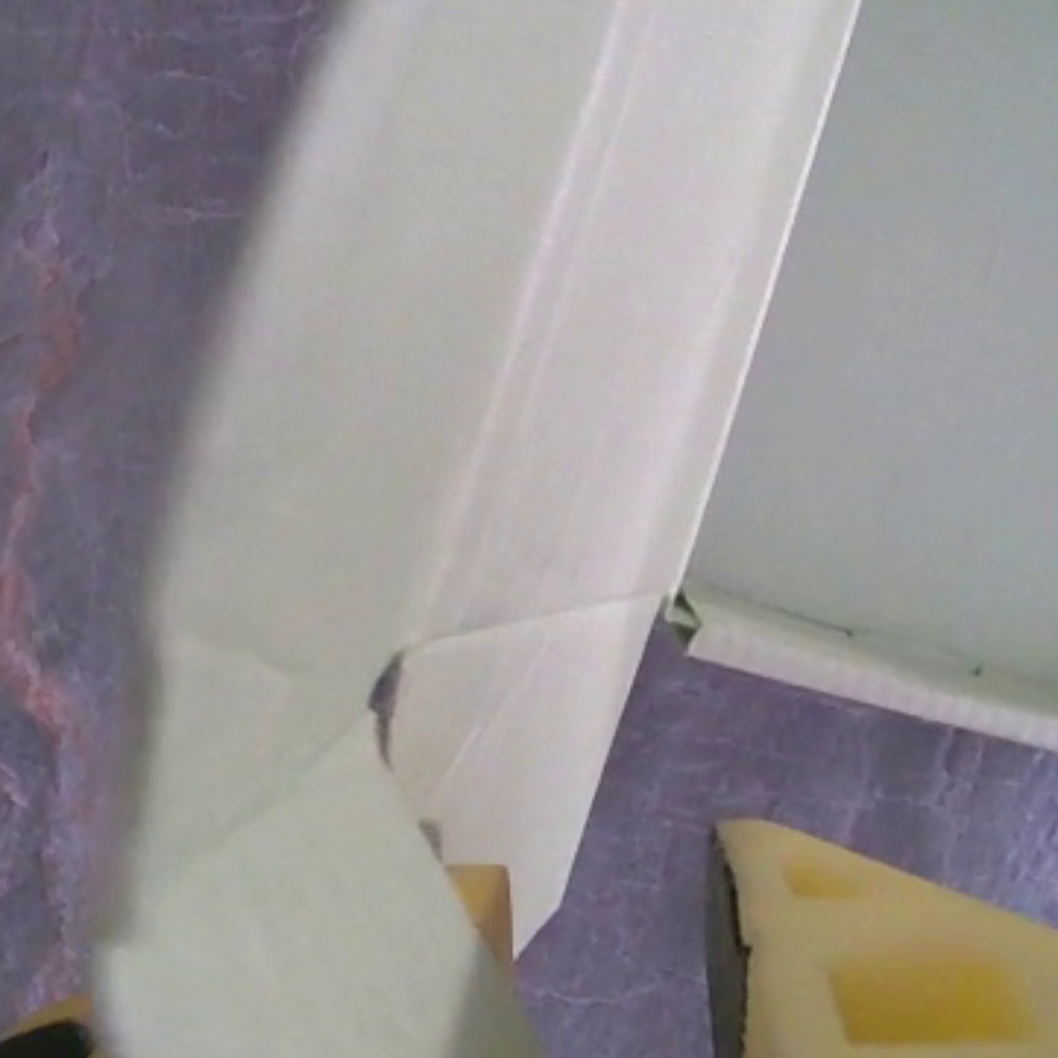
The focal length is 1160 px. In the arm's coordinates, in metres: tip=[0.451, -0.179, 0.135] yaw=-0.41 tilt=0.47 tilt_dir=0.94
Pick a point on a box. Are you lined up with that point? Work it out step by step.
Box: pixel (1053, 467)
Going straight down, the gripper lands at: (543, 655)
Gap right in the picture ≈ 0.097 m
Gap up in the picture ≈ 0.033 m
Picture right, in the arm's axes = (cos(yaw), sin(yaw)) = (cos(-0.41), sin(-0.41)) = (0.917, -0.399)
Picture up, in the arm's axes = (-sin(yaw), cos(yaw)) = (0.399, 0.917)
Move = gap right × picture right + gap up × picture up = 0.097 × (0.917, -0.399) + 0.033 × (0.399, 0.917) = (0.102, -0.008) m
Target = tip + move = (0.451, -0.179) + (0.102, -0.008) = (0.553, -0.187) m
Length of the move = √(0.102² + (-0.008)²) = 0.102 m
Lined up (within 0.02 m)? 0.102 ≥ 0.02, so no
